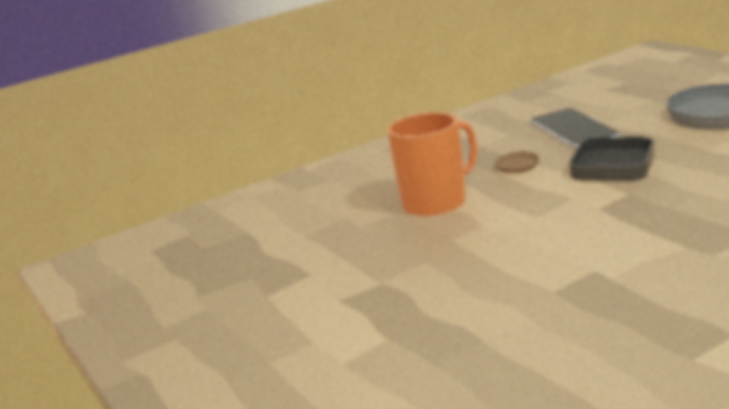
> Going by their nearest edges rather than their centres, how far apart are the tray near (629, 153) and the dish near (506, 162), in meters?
about 0.046m
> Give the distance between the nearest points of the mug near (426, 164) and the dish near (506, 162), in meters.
about 0.046m
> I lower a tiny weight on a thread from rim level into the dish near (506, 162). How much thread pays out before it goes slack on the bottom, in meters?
about 0.008m
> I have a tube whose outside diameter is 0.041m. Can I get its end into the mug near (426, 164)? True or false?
true
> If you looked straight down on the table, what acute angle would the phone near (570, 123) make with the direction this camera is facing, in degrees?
about 12°
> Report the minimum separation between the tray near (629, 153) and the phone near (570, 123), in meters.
about 0.010m
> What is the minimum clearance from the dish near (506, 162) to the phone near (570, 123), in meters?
about 0.056m
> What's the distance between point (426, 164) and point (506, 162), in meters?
about 0.183m
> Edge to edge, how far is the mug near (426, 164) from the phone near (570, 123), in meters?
about 0.156m
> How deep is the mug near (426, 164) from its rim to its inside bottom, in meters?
about 0.101m
